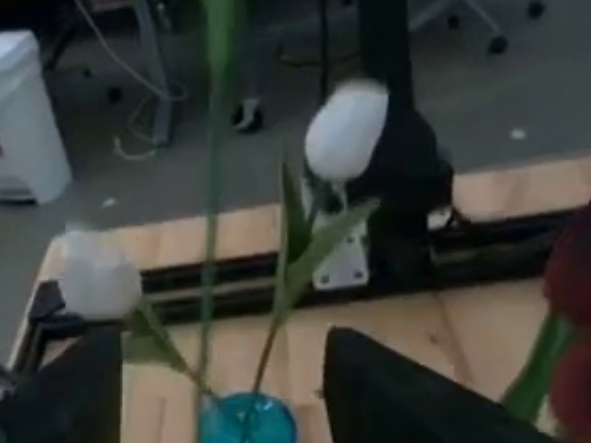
### Out of the surface at (x=195, y=279) and the surface at (x=22, y=180), which is closer in?
The surface at (x=195, y=279).

### What's the 3D distance the surface at (x=22, y=180) to the surface at (x=191, y=104)?
885 millimeters.

### is the surface at (x=503, y=180) closer than 360 millimeters to the camera
No.

### the surface at (x=191, y=104) vs the surface at (x=138, y=294), which is further away
The surface at (x=191, y=104).

### What depth would a depth sensor at the camera report for the surface at (x=442, y=344)?
618 millimeters.

### Tell me if the surface at (x=505, y=127) is beyond 1600 millimeters from the camera.
Yes.

